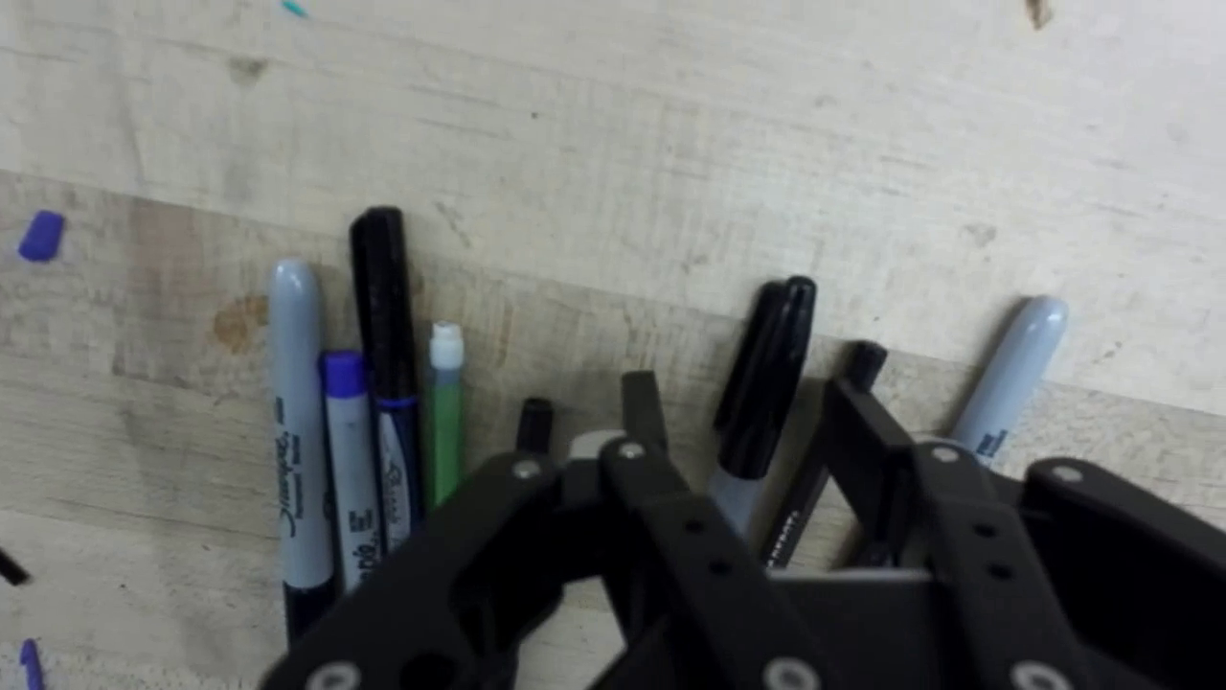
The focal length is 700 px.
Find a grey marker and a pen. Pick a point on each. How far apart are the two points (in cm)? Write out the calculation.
Grey marker: pixel (1015, 370), depth ≈ 16.8 cm
Pen: pixel (295, 288), depth ≈ 16.1 cm
Gap across the image ≈ 17.0 cm
Depth gap = 16.8 - 16.1 = 0.7 cm
Total distance = √(gap across the image² + depth gap²) = √(17.0² + 0.7²) = 17.0 cm
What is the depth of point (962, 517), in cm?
9.9
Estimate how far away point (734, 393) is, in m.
0.17
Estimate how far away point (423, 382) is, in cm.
17.7
